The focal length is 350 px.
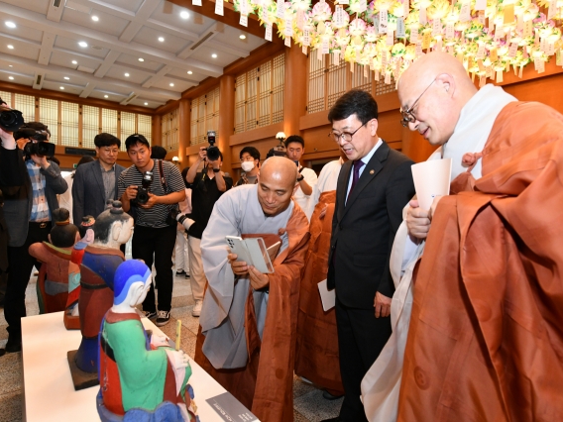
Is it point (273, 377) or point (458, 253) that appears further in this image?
point (273, 377)

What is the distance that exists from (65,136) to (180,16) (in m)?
7.53

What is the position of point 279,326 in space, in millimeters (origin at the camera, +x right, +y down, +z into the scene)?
(-11, 490, 1495)

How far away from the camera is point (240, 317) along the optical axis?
1.68 m

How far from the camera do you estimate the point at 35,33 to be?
24.1 ft

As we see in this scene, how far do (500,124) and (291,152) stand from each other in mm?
2569

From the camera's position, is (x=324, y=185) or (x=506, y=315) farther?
(x=324, y=185)

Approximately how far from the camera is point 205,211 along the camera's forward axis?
324 centimetres

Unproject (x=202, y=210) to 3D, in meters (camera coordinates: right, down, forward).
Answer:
(-0.73, 0.00, 3.26)

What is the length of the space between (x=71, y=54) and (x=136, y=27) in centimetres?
263

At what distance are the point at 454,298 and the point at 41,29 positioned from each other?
29.5ft

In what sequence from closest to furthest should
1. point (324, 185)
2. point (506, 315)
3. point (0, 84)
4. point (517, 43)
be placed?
point (506, 315) < point (324, 185) < point (517, 43) < point (0, 84)

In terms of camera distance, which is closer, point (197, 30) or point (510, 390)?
point (510, 390)

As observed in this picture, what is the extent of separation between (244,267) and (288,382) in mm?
530

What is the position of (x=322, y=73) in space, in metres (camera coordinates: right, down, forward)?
(0.83, -2.76, 7.07)

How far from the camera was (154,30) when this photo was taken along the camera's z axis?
23.7ft

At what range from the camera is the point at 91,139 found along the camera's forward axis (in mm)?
12255

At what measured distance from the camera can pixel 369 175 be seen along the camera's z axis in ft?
4.97

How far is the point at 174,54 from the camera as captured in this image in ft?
27.8

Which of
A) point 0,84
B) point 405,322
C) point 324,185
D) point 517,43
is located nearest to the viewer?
point 405,322

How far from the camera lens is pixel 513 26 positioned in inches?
137

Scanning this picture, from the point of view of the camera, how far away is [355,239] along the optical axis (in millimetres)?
1522

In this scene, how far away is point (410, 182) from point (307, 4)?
8.98ft
